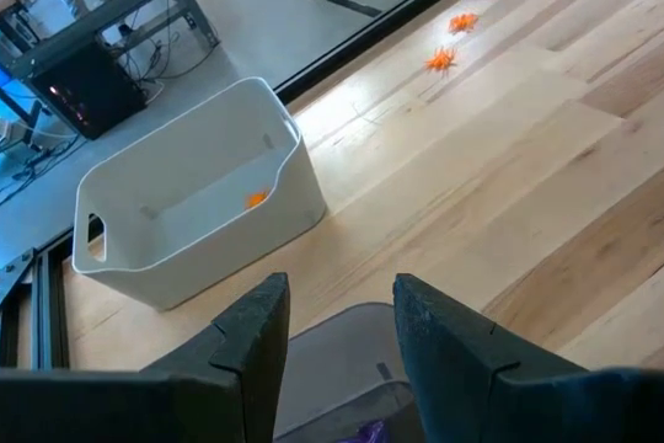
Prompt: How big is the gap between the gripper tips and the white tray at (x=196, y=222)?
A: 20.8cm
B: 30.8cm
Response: B: 30.8cm

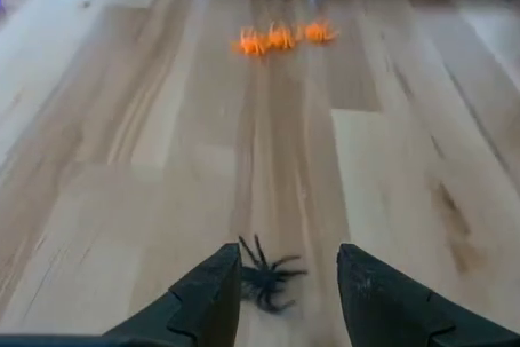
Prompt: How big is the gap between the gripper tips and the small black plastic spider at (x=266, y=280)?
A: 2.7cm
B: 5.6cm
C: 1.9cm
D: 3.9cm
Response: D: 3.9cm

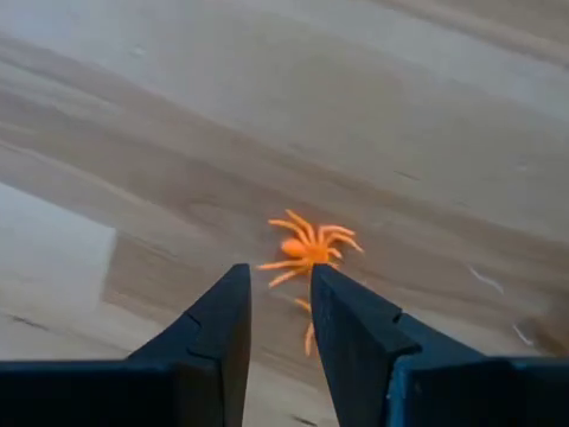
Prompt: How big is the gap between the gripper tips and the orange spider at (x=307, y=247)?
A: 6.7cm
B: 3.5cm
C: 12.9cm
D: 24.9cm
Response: B: 3.5cm

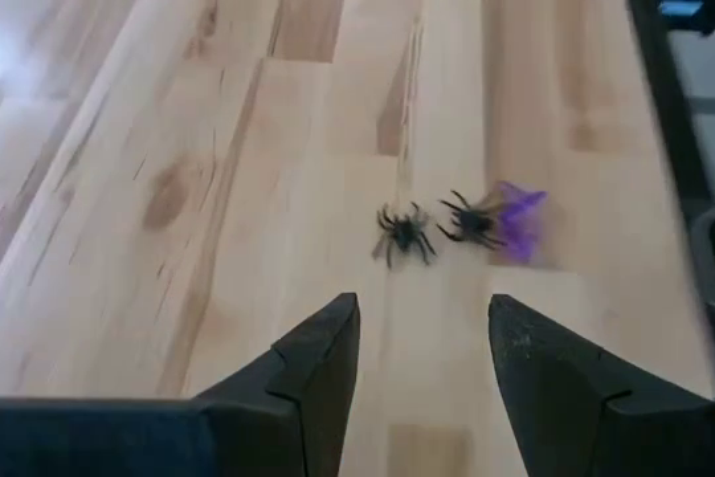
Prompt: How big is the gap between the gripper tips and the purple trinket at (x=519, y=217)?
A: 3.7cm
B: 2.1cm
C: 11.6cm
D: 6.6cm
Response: C: 11.6cm

